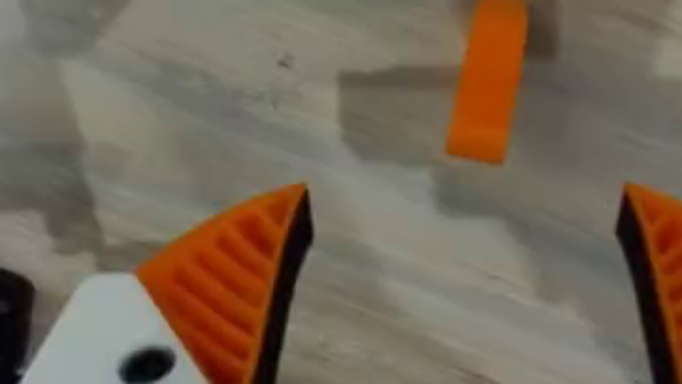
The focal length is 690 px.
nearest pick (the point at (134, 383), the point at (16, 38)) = The point at (134, 383)
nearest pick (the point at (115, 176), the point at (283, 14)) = The point at (283, 14)
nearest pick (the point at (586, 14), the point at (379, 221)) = The point at (586, 14)
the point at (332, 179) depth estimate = 33.9 centimetres
